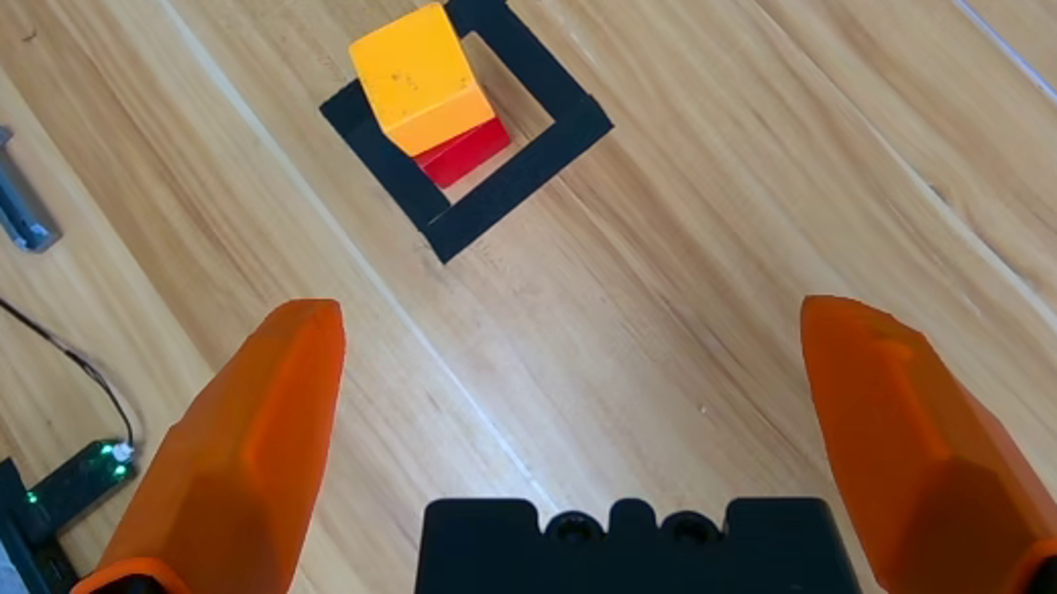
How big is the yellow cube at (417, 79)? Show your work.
Actual size ≈ 5.0 cm
Opposite edges: (391, 24), (447, 142)
Size in the image = √((447 − 391)² + (142 − 24)²) = 131 px
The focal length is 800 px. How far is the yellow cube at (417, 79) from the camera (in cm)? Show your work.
Depth = focal length × actual size ÷ size in the image = 800 × 5.0 ÷ 131 = 30.5 cm
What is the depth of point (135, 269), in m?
0.39
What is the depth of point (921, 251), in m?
0.35
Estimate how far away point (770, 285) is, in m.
0.35
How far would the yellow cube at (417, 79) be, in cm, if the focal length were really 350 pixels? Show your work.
Depth = focal length × actual size ÷ size in the image = 350 × 5.0 ÷ 131 = 13.4 cm
